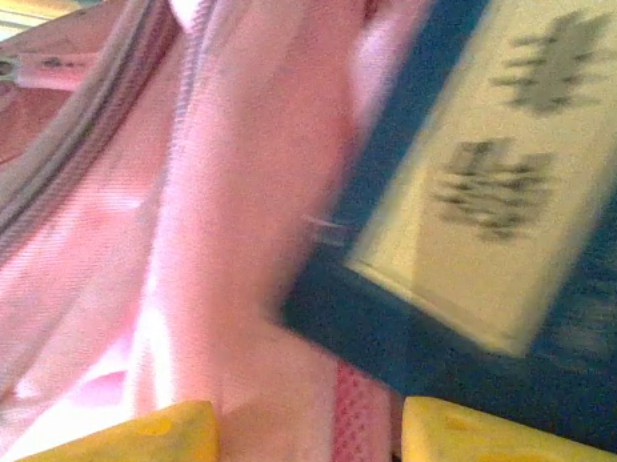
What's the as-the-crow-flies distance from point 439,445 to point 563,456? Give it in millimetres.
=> 16 millimeters
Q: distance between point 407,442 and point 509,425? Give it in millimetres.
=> 18 millimeters
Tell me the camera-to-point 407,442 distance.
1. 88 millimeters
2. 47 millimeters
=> 1.
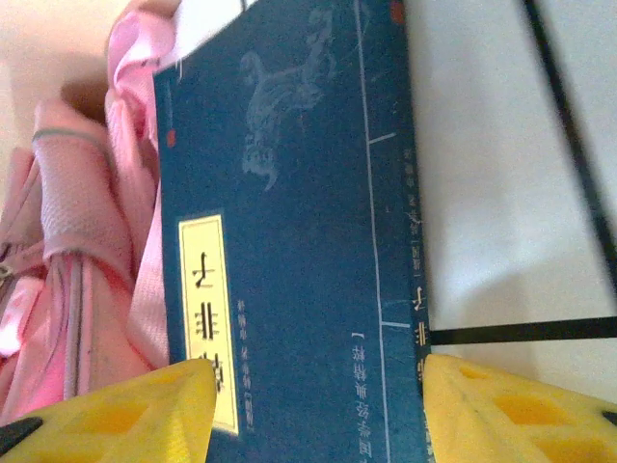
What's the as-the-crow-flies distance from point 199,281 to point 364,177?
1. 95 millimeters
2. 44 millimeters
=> 1.
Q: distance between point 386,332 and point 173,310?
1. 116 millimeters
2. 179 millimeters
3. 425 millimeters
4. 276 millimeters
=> 1.
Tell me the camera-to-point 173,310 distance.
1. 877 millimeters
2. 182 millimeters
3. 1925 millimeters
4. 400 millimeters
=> 2.
